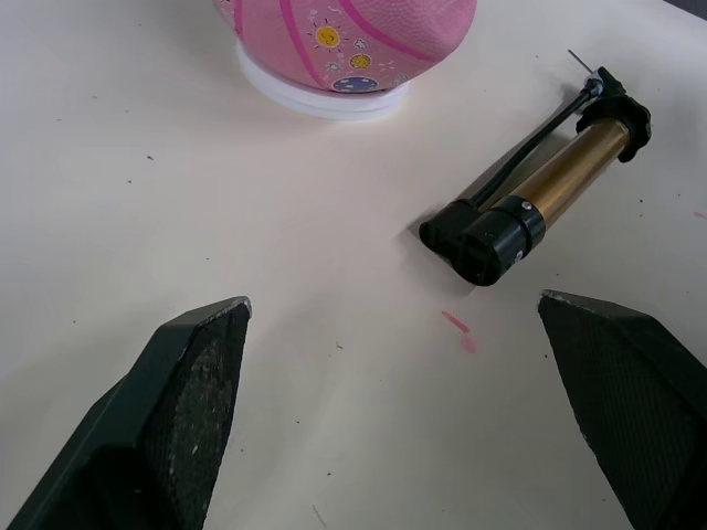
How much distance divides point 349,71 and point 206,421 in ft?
0.655

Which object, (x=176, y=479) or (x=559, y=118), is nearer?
(x=176, y=479)

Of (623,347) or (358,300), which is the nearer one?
(623,347)

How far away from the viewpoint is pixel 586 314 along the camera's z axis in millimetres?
84

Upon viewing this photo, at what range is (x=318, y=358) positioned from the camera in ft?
0.526

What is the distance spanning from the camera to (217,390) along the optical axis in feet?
0.256

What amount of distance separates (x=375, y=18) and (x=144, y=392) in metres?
0.188

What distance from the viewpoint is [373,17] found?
19.3 centimetres

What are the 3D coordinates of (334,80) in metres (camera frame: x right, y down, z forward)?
(-0.011, -0.099, 0.233)

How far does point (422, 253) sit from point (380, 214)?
29mm

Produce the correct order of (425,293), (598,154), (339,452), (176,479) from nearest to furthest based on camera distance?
1. (176,479)
2. (339,452)
3. (425,293)
4. (598,154)

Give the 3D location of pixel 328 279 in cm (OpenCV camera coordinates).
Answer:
(-1.1, 0.7, 18.3)

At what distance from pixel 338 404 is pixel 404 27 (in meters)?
0.169

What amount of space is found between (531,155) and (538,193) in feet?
0.254

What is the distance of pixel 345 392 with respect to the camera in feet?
0.507

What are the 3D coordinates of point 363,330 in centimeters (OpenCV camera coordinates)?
(0.4, 2.6, 17.2)

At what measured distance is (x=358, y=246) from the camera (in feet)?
0.651

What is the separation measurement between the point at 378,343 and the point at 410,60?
0.146m

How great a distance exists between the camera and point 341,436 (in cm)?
14.4

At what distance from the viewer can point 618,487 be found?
0.073m

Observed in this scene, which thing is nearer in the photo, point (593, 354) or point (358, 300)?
point (593, 354)

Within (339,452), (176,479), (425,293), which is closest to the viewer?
(176,479)

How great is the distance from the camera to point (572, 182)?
0.755ft
